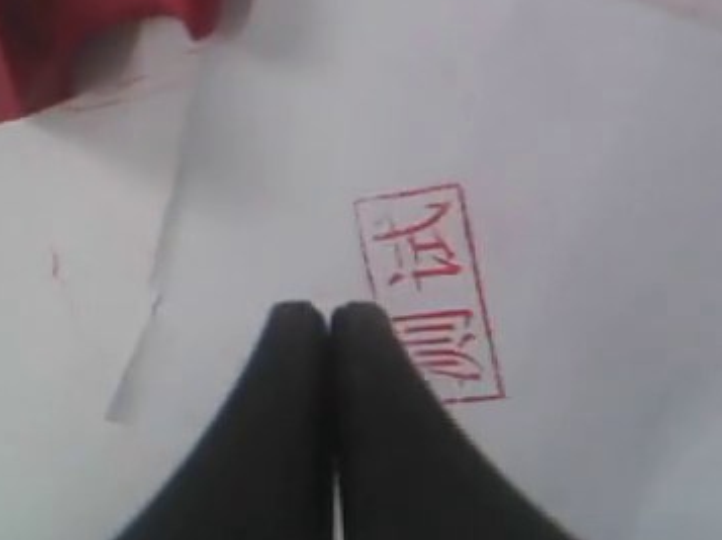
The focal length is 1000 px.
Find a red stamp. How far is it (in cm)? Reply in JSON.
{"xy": [417, 235], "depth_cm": 18.2}
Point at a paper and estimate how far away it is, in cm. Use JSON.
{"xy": [638, 197], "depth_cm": 16.9}
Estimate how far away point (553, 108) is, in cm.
17.1
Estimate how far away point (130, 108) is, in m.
0.20
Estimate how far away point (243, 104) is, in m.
0.19
